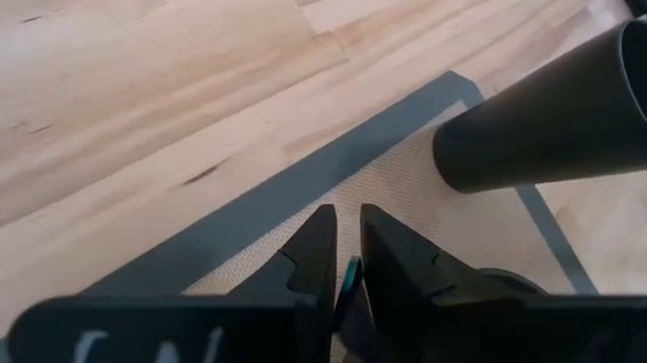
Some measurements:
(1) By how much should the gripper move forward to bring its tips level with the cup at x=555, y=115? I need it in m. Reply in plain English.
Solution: Projected onto the approach axis, the distance from the fingertips to the cup at x=555, y=115 comes to 0.095 m.
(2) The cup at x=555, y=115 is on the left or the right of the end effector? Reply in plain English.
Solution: The side of the gripper that the cup at x=555, y=115 is on is the right.
